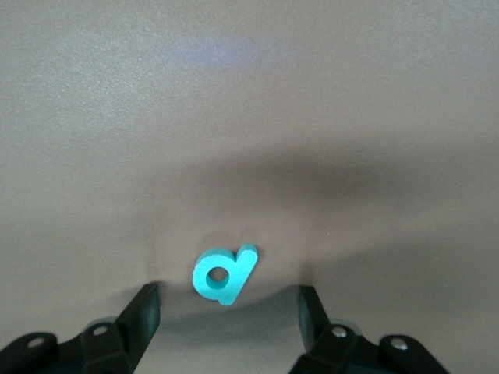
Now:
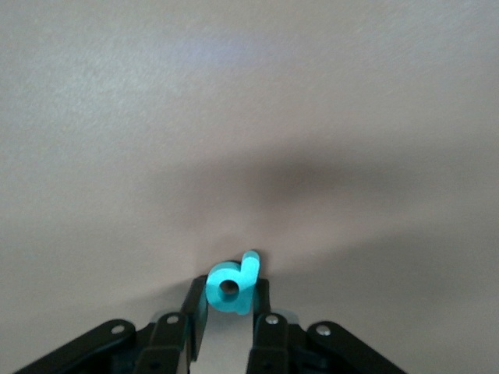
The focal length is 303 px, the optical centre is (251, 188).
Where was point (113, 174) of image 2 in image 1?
[115, 142]
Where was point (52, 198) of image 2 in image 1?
[49, 167]
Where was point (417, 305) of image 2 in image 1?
[437, 291]
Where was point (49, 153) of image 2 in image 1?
[46, 119]
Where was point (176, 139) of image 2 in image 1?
[184, 105]
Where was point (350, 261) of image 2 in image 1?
[367, 242]
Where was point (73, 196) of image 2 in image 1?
[72, 166]
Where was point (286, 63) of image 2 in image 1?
[305, 24]
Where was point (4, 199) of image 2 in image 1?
out of view
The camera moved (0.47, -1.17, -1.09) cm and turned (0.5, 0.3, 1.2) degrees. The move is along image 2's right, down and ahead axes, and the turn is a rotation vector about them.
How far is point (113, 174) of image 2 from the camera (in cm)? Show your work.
Same point in image 1: (115, 142)
Lens distortion: small
With the camera's turn undone = (115, 142) rotated by (-0.5, -0.3, -1.2) degrees = (112, 147)
Parallax in y = 147 - 174 = -27 px
Pixels from centre = 147 - 188 = -41 px
Depth = (focal length × move down - pixels from centre × move ahead) / parallax = (303 × (-1.17) - (-41) × (-1.09)) / (-27) = (-354.51 - 44.69) / (-27) = -399.2 / (-27) = 14.8 cm
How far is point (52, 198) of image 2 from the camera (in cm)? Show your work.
Same point in image 1: (49, 167)
Lens distortion: small
With the camera's turn undone = (49, 167) rotated by (-0.5, -0.3, -1.2) degrees = (46, 174)
Parallax in y = 174 - 198 = -24 px
Pixels from centre = 174 - 188 = -14 px
Depth = (focal length × move down - pixels from centre × move ahead) / parallax = (303 × (-1.17) - (-14) × (-1.09)) / (-24) = (-354.51 - 15.26) / (-24) = -369.77 / (-24) = 15.4 cm
